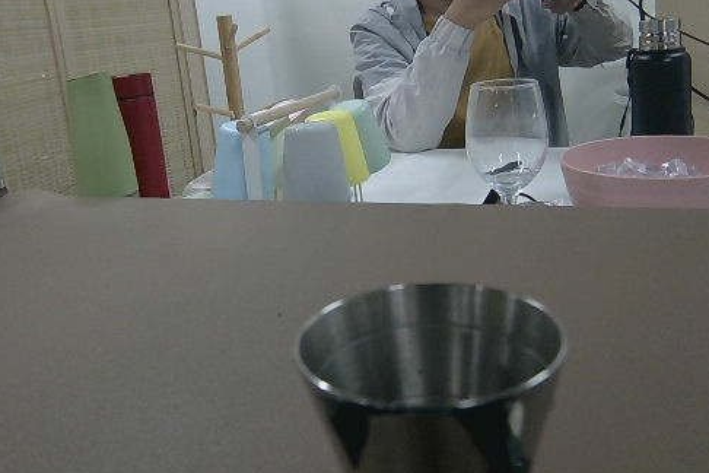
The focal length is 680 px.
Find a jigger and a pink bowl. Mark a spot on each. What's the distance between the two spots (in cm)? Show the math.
Jigger: at (431, 377), depth: about 14.0 cm
Pink bowl: at (632, 191), depth: about 63.1 cm
Offset in the image plane: about 24.9 cm
Depth offset = 63.1 - 14.0 = 49.1 cm
Distance = sqrt(offset in the image plane^2 + depth offset^2) = sqrt(24.9^2 + 49.1^2) = 55.1 cm
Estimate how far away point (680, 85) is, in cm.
83.5
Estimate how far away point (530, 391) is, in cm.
10.3
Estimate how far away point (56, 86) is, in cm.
157.4
